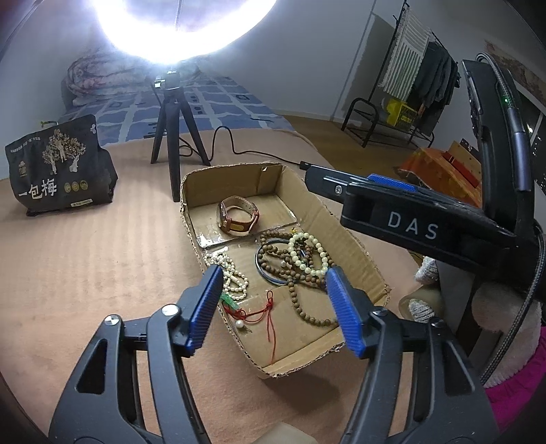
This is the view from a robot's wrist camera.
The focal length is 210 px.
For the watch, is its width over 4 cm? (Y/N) Y.
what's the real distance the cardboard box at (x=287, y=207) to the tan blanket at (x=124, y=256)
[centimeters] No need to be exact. 26 cm.
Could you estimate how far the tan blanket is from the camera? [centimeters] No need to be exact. 22 cm.
